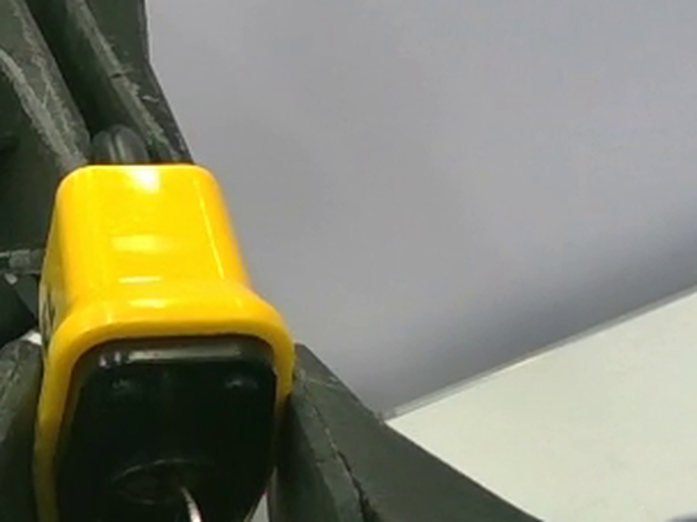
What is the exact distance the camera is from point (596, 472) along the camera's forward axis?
77.2 cm

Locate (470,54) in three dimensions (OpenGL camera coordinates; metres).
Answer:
(0.089, 0.156, -0.777)

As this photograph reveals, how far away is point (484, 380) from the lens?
0.881 m

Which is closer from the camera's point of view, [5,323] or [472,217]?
[5,323]

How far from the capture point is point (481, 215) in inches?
33.65

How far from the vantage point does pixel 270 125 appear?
764mm

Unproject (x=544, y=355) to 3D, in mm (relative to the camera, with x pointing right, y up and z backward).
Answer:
(159, -79, -882)

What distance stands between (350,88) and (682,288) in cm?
37.6

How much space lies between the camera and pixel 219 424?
4.66 inches

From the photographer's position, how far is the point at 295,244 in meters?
0.824

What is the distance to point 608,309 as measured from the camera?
940 mm

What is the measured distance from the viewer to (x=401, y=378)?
3.028ft

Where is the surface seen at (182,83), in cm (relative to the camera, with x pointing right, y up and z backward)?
(-12.3, 13.1, -72.8)

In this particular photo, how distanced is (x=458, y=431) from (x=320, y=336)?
0.453 feet

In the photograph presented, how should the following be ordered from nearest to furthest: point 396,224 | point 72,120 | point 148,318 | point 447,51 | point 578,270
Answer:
1. point 148,318
2. point 72,120
3. point 447,51
4. point 396,224
5. point 578,270

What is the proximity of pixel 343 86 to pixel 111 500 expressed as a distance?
0.664 m

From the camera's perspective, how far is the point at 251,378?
0.118 m

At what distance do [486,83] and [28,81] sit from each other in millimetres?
657

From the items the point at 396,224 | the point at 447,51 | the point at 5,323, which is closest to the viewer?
the point at 5,323

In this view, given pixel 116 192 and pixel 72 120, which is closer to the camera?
pixel 116 192

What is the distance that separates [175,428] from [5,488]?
22 mm

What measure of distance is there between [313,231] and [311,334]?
0.102m

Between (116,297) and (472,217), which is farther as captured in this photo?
(472,217)
